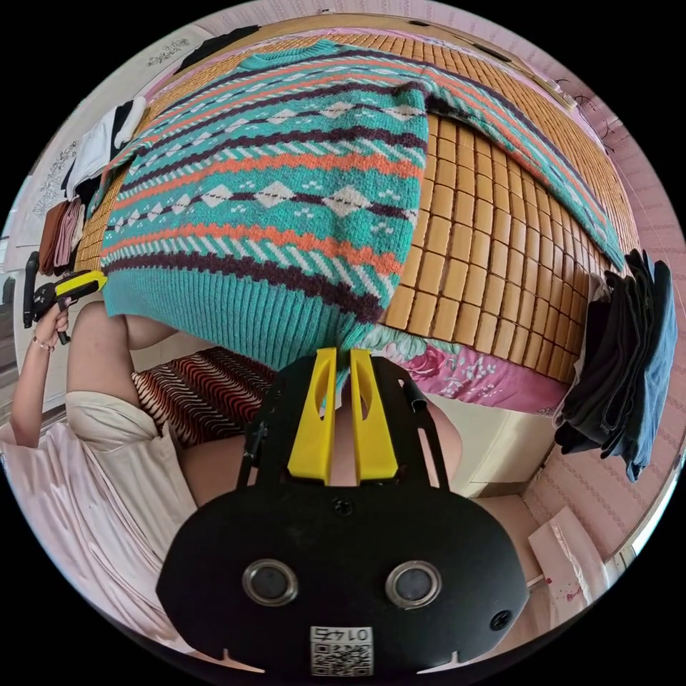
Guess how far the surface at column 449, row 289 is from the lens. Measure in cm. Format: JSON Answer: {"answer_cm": 19.2}
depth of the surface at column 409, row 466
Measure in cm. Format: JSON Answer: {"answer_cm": 5.9}
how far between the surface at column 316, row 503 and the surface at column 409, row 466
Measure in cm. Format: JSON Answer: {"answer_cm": 3.2}
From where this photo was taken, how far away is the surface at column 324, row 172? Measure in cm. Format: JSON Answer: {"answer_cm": 16.8}
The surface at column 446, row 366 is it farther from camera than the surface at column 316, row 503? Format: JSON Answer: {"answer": true}
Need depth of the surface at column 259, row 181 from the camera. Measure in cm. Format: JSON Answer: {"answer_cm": 17.3}
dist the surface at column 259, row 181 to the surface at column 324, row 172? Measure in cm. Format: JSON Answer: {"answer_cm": 7.7}
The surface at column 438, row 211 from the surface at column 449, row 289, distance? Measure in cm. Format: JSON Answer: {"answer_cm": 9.1}
